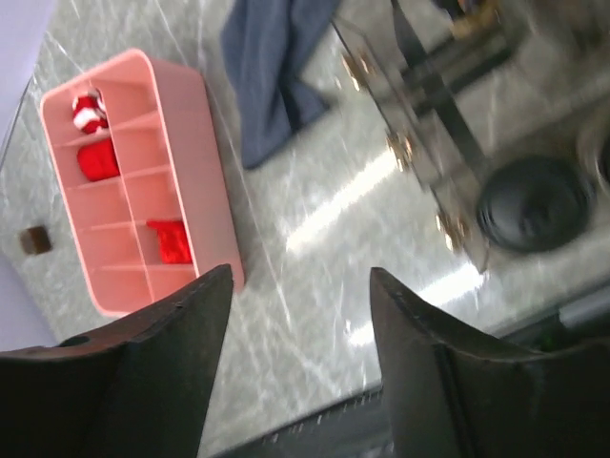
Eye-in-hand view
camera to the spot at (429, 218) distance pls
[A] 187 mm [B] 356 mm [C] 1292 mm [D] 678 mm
[B] 356 mm
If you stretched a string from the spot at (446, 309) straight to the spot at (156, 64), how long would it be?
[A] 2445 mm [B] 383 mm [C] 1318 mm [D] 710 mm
[B] 383 mm
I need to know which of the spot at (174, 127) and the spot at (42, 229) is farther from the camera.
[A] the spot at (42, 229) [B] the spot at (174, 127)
[A] the spot at (42, 229)
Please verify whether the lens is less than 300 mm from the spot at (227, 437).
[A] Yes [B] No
[B] No
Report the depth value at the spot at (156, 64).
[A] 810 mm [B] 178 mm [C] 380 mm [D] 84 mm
[C] 380 mm
